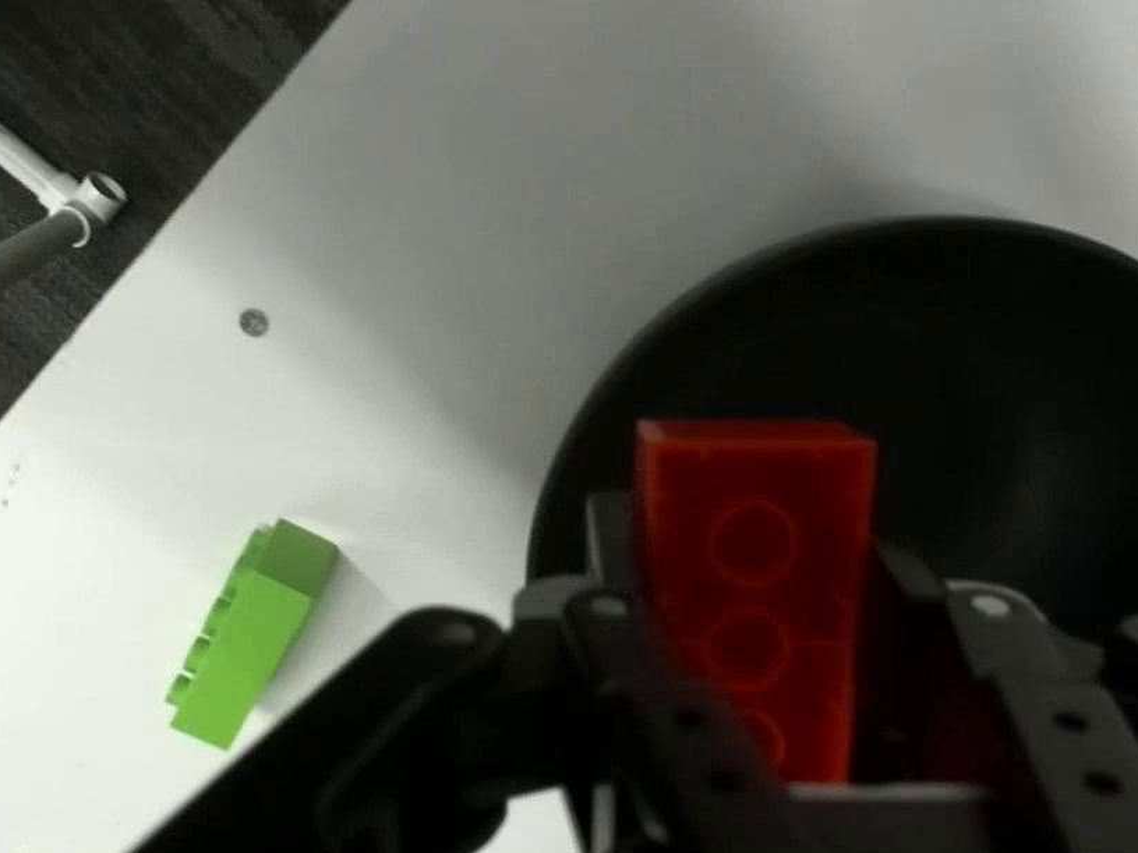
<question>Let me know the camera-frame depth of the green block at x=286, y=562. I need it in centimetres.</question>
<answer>29.3</answer>
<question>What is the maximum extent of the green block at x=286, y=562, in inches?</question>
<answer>2.7</answer>
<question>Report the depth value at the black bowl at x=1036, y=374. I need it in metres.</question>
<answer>0.268</answer>
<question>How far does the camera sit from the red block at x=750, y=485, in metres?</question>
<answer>0.154</answer>
